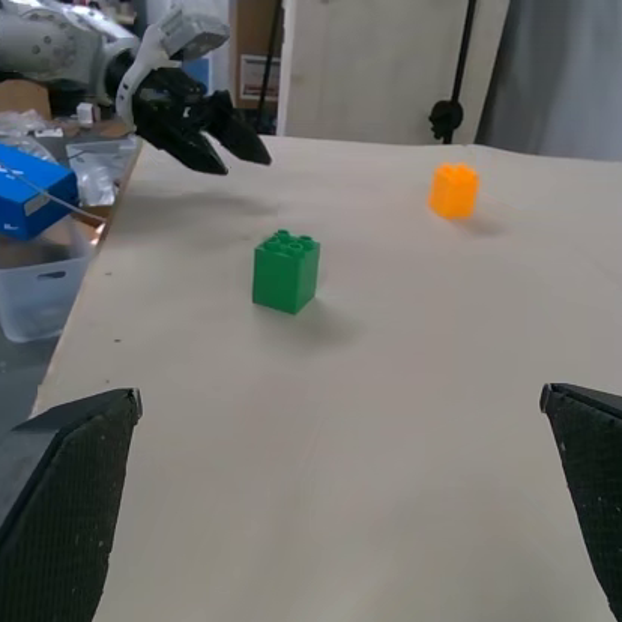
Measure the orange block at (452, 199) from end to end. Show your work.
Actual span ≈ 5.0 cm
Opposite edges: (449, 218), (459, 164)
Span in pixels = √((459 − 449)² + (218 − 164)²) = 55 px
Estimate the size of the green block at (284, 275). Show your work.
Actual span ≈ 4.8 cm
Opposite edges: (281, 310), (289, 233)
Span in pixels = √((289 − 281)² + (310 − 233)²) = 77 px
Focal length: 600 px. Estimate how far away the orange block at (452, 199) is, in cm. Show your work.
Depth = focal length × actual span ÷ span in pixels = 600 × 5.0 ÷ 55 = 54.5 cm
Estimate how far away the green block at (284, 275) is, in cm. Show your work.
Depth = focal length × actual span ÷ span in pixels = 600 × 4.8 ÷ 77 = 37.4 cm
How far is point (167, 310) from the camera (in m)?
0.36
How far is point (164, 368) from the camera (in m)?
0.31
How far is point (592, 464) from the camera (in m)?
0.09
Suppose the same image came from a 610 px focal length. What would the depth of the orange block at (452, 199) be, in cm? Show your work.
Depth = focal length × actual span ÷ span in pixels = 610 × 5.0 ÷ 55 = 55.5 cm
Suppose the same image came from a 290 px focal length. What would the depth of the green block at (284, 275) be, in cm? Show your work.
Depth = focal length × actual span ÷ span in pixels = 290 × 4.8 ÷ 77 = 18.1 cm
